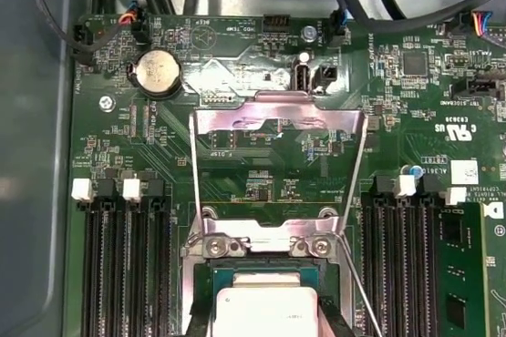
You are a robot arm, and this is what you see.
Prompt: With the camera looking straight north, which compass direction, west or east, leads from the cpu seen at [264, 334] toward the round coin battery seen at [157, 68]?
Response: west

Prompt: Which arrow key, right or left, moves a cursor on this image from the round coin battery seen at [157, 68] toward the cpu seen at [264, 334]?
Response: right

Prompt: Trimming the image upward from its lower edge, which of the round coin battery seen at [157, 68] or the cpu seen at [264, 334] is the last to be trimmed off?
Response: the round coin battery

